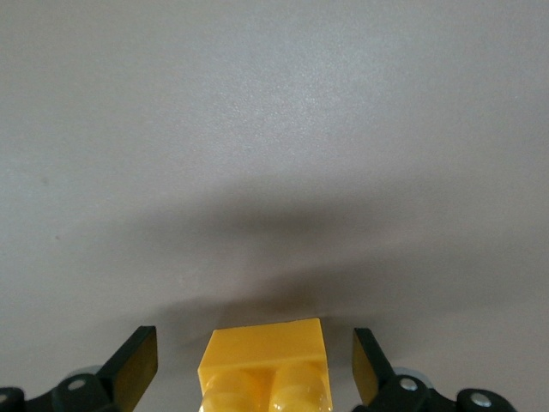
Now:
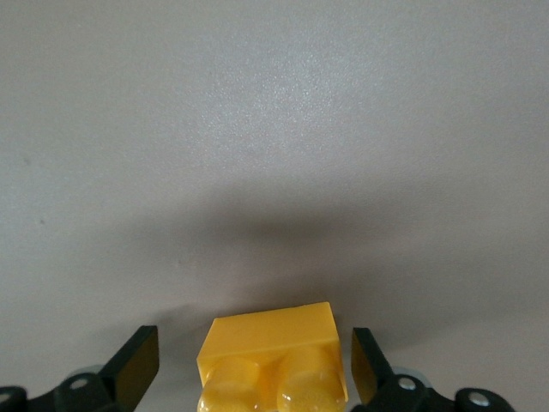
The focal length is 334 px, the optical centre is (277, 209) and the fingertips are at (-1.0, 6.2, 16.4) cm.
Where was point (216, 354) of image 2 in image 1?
[215, 366]
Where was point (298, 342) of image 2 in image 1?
[290, 357]
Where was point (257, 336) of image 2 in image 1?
[253, 349]
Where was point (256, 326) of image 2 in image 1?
[253, 340]
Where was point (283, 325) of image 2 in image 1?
[277, 340]
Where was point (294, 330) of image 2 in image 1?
[286, 345]
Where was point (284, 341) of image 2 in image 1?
[277, 355]
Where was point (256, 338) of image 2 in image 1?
[251, 351]
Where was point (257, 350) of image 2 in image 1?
[253, 363]
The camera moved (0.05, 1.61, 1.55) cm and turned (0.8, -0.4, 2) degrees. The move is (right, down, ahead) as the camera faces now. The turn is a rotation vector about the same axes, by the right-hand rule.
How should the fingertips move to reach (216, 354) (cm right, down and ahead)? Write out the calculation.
Same point in image 1: (215, 366)
Lens distortion: small
Without the rotation = (215, 366) rotated by (-0.8, 0.4, -2) degrees = (223, 374)
Shift in y = 374 − 354 = 20 px
Pixels from centre = 374 − 209 = 165 px
Depth = (focal length × move down − pixels from centre × move ahead) / shift = (334 × 1.61 − 165 × 1.55) / 20 = (537.74 − 255.75) / 20 = 281.99 / 20 = 14.1 cm
Right of the camera = (x − centre x) × depth / focal length = (216 − 277) × 14.1 / 334 = -2.6 cm
Down from the camera = (y − centre y) × depth / focal length = (354 − 209) × 14.1 / 334 = 6.1 cm
Offset = (right, down, depth) − fingertips = (-2.6, 6.1, 14.1) − (-1.0, 6.2, 16.4) = (-1.6, -0.1, -2.3) cm
Between the fingers? yes
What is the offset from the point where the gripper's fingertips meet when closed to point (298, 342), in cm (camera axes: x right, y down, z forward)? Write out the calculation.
Same point in image 1: (290, 357)
Lens distortion: small, but the shift is too small to rely on once the turn is undone
Estimated depth ≈ 14.6 cm
Right of the camera = (x − centre x) × depth / focal length = (298 − 277) × 14.6 / 334 = 0.9 cm
Down from the camera = (y − centre y) × depth / focal length = (342 − 209) × 14.6 / 334 = 5.8 cm
Offset = (right, down, depth) − fingertips = (0.9, 5.8, 14.6) − (-1.0, 6.2, 16.4) = (1.9, -0.4, -1.8) cm
Between the fingers? maybe
